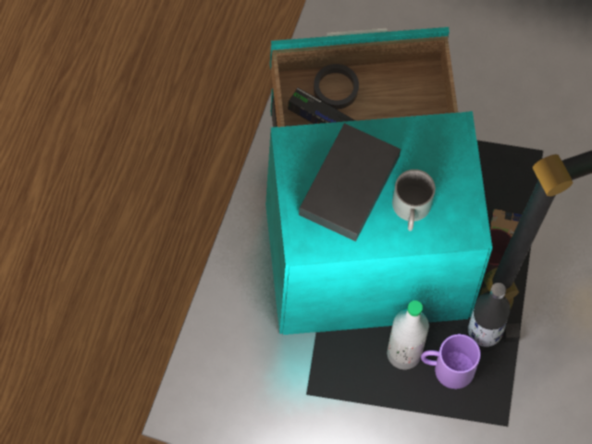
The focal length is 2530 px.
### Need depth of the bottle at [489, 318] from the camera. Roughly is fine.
5.4 m

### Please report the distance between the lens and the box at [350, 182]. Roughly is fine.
5.2 m

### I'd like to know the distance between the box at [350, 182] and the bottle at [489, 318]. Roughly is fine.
0.5 m

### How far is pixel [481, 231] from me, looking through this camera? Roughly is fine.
5.2 m

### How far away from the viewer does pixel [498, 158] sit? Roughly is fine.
5.8 m

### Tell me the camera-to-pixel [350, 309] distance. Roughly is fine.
5.5 m

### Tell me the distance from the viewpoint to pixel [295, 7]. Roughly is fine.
6.7 m

